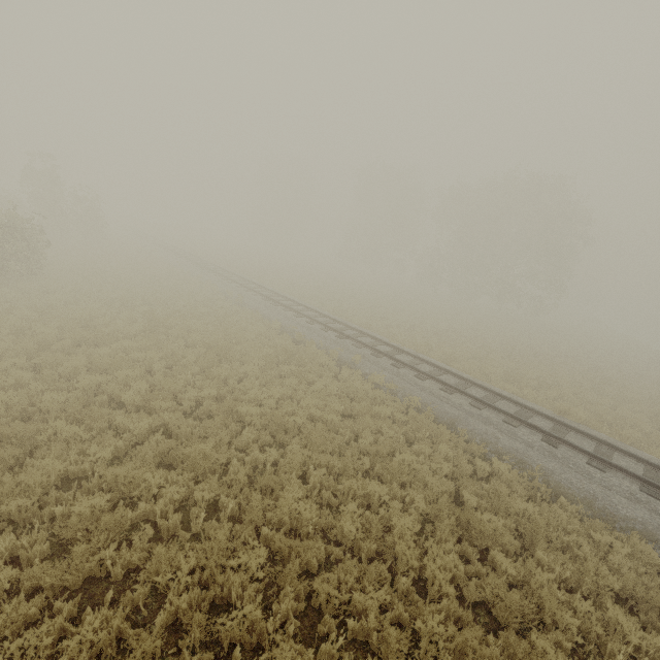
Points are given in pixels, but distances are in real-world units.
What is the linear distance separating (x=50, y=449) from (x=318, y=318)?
47.8 ft

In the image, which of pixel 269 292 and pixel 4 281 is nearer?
pixel 4 281

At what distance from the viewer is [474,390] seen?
13727 mm

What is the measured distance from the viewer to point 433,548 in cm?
611

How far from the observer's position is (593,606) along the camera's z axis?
220 inches

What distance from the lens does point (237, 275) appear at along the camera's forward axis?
92.5 ft

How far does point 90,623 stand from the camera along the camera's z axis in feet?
14.0

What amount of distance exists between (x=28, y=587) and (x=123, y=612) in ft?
4.43

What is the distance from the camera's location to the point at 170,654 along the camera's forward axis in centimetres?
433

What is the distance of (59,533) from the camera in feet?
17.3

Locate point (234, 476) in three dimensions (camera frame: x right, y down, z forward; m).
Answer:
(-1.97, 3.04, 6.83)

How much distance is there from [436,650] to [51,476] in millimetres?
7037

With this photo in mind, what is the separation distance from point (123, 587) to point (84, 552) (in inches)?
32.4

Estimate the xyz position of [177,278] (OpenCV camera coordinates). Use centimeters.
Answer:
(-1105, -371, 2397)

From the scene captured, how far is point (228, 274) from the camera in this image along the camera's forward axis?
93.9 ft

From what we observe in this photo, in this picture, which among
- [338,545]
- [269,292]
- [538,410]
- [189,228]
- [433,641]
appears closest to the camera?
[433,641]

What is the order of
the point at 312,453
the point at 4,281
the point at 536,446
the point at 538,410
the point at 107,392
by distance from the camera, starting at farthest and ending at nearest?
the point at 4,281
the point at 538,410
the point at 536,446
the point at 107,392
the point at 312,453

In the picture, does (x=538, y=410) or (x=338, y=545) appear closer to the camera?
(x=338, y=545)

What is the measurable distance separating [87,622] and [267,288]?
21957 millimetres

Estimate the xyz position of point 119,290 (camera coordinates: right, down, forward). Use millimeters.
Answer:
(-11333, -2134, 17734)

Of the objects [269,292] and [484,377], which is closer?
[484,377]

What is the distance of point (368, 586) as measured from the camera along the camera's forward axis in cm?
552
